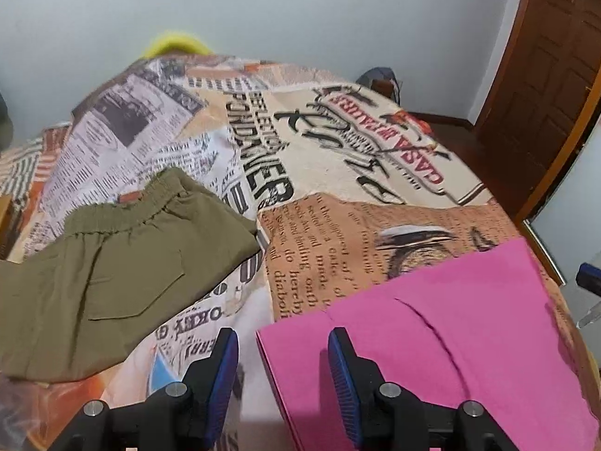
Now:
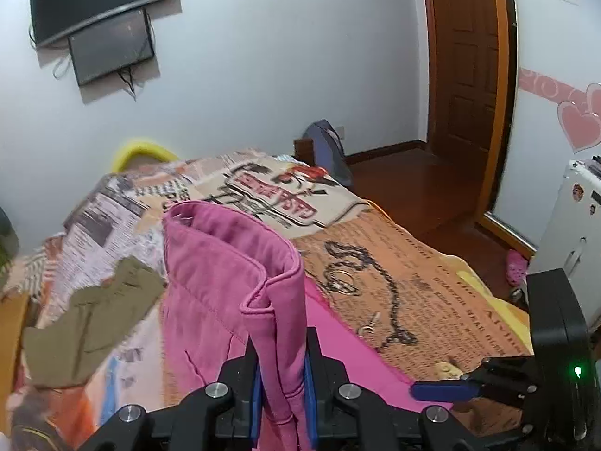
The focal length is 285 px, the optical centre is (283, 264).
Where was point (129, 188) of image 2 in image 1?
[180, 75]
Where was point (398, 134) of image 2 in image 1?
[450, 107]
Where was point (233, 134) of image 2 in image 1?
[288, 53]
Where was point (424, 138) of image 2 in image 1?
[473, 121]
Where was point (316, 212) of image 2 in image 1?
[442, 179]
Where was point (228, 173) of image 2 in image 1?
[319, 90]
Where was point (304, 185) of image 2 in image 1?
[424, 139]
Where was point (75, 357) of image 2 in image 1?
[72, 330]
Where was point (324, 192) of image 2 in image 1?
[447, 156]
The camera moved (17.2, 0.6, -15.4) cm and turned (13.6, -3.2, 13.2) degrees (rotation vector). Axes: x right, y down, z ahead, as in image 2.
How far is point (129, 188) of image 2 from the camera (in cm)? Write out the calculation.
In image 1: (180, 75)
Lens distortion: too large to triangulate
Estimated depth ≈ 64.9 cm
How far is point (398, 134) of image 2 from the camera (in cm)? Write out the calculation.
In image 1: (450, 107)
Lens distortion: too large to triangulate
Estimated depth ≈ 198.6 cm
